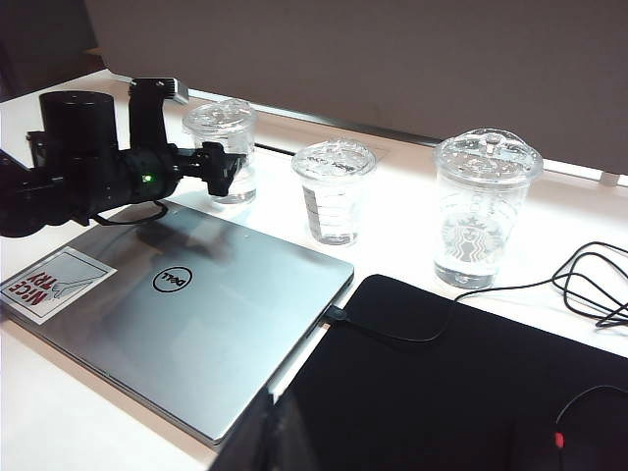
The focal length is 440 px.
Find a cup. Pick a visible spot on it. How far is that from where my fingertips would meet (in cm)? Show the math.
Where the fingertips would meet: at (277, 407), depth ~ 9.6 cm
Cup: at (487, 167), depth ~ 39.7 cm
Forward = object depth - fingertip depth = 39.7 - 9.6 = 30.1 cm
Right of the fingertips ~ 15.7 cm
Down from the fingertips ~ -9.6 cm
Straight-line distance = sqrt(forward**2 + right**2 + down**2) = sqrt(30.1**2 + 15.7**2 + (-9.6)**2) = 35.3 cm
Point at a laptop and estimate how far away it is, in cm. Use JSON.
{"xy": [183, 306], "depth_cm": 44.2}
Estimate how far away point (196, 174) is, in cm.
49.7
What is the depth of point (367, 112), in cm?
78.4
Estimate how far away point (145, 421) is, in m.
0.363
